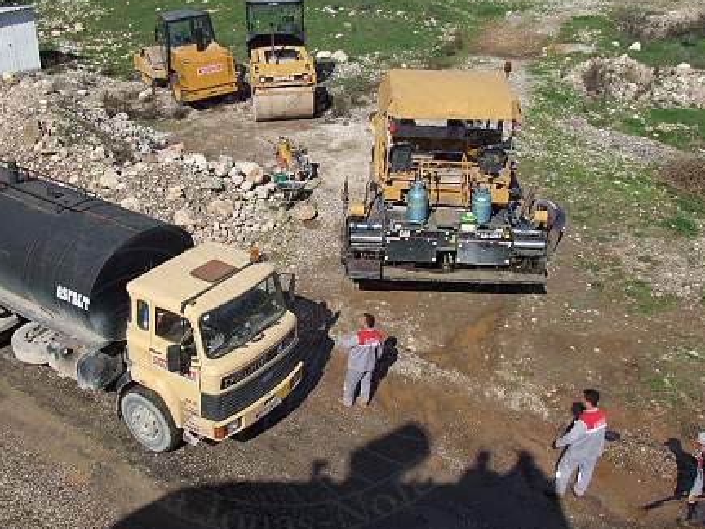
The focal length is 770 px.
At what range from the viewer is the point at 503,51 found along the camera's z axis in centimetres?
2717

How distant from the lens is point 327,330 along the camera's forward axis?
12754 millimetres

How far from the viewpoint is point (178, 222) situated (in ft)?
49.6

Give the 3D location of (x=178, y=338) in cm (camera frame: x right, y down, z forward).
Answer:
(-210, 90, 915)

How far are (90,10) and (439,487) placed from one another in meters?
29.1

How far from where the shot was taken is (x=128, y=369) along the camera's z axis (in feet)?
33.1

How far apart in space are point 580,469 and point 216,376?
460 centimetres

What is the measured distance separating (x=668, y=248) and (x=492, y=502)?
7704 mm

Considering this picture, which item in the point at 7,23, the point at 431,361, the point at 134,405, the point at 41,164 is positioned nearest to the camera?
the point at 134,405

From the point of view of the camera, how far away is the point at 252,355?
30.2 feet

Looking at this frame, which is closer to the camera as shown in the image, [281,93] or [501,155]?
[501,155]

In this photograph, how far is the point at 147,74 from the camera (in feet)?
75.7

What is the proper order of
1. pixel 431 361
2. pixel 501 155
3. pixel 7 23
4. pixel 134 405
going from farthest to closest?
1. pixel 7 23
2. pixel 501 155
3. pixel 431 361
4. pixel 134 405

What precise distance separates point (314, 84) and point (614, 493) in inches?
546

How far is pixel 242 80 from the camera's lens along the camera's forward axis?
78.6 feet

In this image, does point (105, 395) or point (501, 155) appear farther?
point (501, 155)

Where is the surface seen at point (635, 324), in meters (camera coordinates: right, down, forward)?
(4.59, 0.98, 12.99)

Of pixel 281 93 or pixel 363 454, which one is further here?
pixel 281 93

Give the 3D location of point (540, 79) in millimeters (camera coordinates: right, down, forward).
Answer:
(5696, -5629, 24273)

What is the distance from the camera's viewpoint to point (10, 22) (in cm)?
2350

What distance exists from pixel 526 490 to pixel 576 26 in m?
23.0

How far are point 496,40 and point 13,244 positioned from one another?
21.7 meters

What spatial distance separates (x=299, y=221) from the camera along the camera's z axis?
52.4ft
